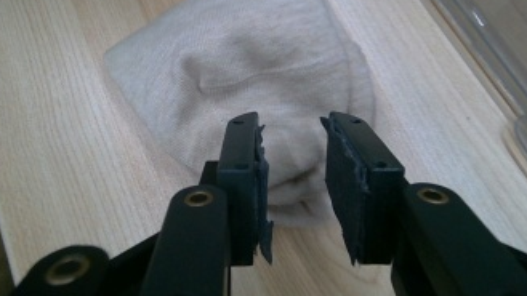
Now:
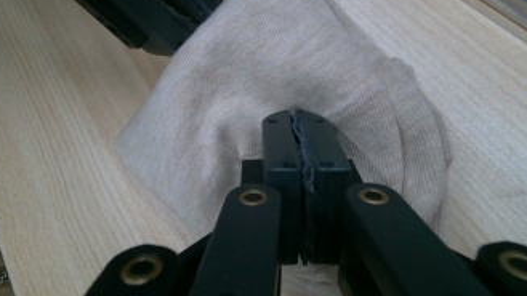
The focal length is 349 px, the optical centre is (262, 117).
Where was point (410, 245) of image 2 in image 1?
on the gripper
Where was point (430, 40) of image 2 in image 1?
[403, 51]
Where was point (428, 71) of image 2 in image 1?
[394, 77]
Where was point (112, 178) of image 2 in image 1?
[99, 103]
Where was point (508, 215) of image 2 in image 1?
hidden
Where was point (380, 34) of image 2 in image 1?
[364, 35]
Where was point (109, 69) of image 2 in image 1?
[111, 0]
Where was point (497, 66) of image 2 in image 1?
[448, 87]
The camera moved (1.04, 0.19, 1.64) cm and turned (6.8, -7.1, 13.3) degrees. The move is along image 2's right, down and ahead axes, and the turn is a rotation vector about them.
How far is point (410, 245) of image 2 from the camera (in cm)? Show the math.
Match in image 1: it moves with the camera, so can't triangulate
Depth by eye ≈ 5.4 cm
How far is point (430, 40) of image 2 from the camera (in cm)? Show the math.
Match in image 1: (403, 51)
Lens distortion: small
Corrected for the turn = (403, 51) rotated by (-6.8, 7.1, -13.3) degrees = (437, 54)
Parallax in y = 54 − 40 = 14 px
Pixels from centre = 54 − 117 = -63 px
Depth = (focal length × move down − pixels from centre × move ahead) / parallax = (349 × 0.19 − (-63) × 1.64) / 14 = (66.31 − (-103.32)) / 14 = 169.63 / 14 = 12.1 cm
